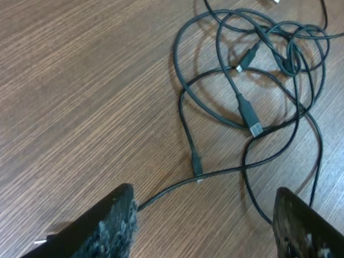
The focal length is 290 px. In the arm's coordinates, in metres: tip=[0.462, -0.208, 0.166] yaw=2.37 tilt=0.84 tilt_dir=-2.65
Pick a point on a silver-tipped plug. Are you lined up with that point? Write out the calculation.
Silver-tipped plug: at (255, 126)
Spot straight below the gripper: (141, 198)
Offset right in the image ≈ 0.112 m
Offset up in the image ≈ 0.073 m
Image right, in the arm's axes = (cos(yaw), sin(yaw)) = (cos(2.37), sin(2.37)) = (-0.717, 0.697)
Image up, in the arm's axes = (-sin(yaw), cos(yaw)) = (-0.697, -0.717)
Move = offset right × image right + offset up × image up = 0.112 × (-0.717, 0.697) + 0.073 × (-0.697, -0.717) = (-0.131, 0.026) m
Target = tip + move = (0.462, -0.208) + (-0.131, 0.026) = (0.331, -0.182) m
Length of the move = √((-0.131)² + 0.026²) = 0.134 m
Lined up (within 0.02 m)? 0.134 ≥ 0.02, so no
